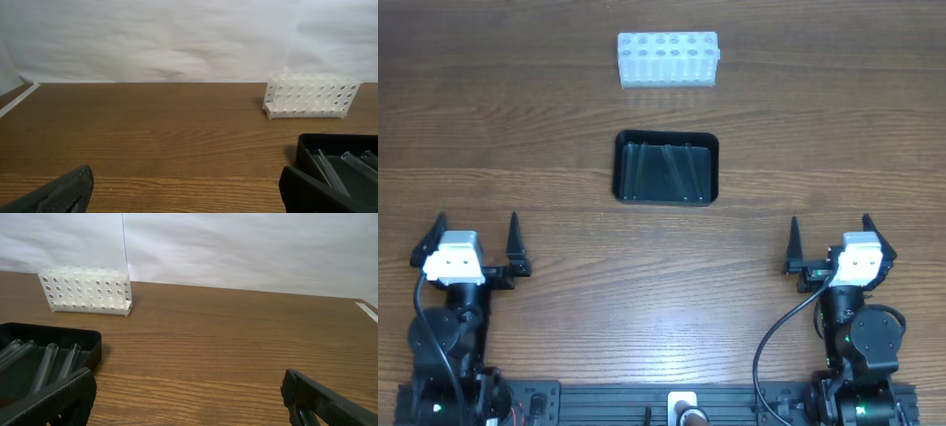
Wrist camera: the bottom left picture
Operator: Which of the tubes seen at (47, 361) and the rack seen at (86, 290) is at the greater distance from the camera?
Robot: the rack
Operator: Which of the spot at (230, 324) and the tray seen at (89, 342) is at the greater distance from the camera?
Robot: the spot at (230, 324)
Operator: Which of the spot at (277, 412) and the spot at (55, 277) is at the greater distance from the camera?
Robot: the spot at (55, 277)
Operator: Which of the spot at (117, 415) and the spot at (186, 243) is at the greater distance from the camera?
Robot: the spot at (186, 243)
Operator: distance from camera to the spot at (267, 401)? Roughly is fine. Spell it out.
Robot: twenty-eight centimetres
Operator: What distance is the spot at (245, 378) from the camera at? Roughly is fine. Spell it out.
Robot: thirty-two centimetres
